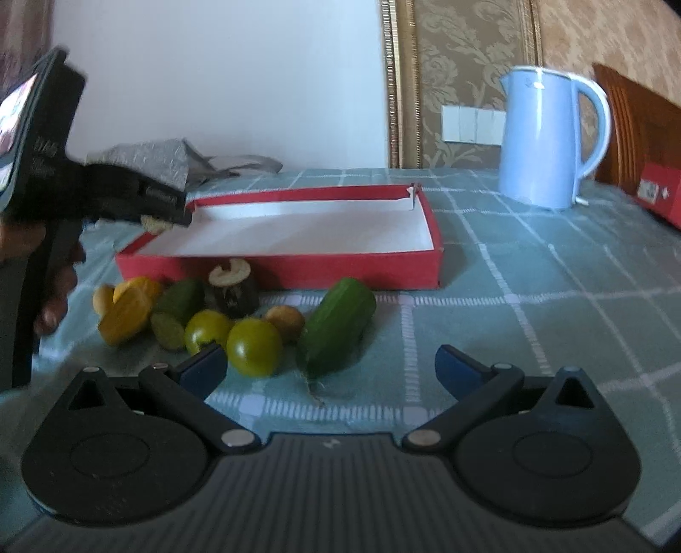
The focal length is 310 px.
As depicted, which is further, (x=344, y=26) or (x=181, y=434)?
(x=344, y=26)

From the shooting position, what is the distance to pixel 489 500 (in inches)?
1.41

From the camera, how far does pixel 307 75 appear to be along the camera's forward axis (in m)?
0.73

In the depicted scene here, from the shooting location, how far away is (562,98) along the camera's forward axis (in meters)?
0.34

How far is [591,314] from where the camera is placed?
7.78 inches

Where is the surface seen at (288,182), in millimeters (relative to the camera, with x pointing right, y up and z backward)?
(-82, 168, -595)

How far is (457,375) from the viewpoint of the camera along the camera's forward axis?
0.11 m

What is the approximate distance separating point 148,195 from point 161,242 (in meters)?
0.22

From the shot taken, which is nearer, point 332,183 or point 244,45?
point 332,183

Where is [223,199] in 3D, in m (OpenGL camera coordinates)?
(-0.154, 0.101, -0.431)

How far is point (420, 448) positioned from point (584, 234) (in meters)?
0.44

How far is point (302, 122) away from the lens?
0.79 meters

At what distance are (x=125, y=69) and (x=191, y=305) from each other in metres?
1.03

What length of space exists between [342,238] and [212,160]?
1.602ft

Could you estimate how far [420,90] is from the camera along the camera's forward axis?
636 mm

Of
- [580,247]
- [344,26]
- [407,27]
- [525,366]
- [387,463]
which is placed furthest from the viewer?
[344,26]

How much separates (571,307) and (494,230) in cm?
16.1

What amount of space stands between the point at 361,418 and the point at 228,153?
86.9 centimetres

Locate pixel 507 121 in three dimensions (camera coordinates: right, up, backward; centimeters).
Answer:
(30.5, 25.7, -44.3)

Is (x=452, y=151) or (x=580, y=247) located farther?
(x=452, y=151)

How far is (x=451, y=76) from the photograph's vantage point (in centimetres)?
61.0

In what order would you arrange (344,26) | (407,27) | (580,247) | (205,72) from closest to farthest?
(580,247), (407,27), (344,26), (205,72)

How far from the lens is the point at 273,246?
1.114 feet
